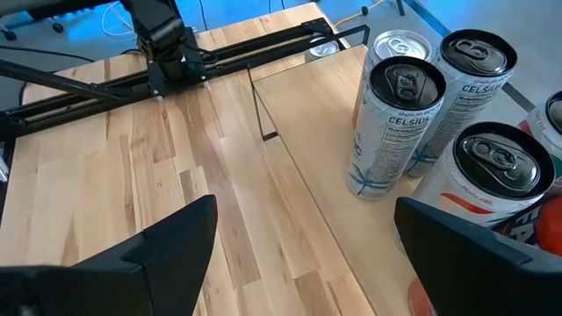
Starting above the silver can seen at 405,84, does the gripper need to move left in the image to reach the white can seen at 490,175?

no

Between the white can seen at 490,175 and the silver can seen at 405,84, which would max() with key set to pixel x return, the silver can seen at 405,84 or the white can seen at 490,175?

the white can

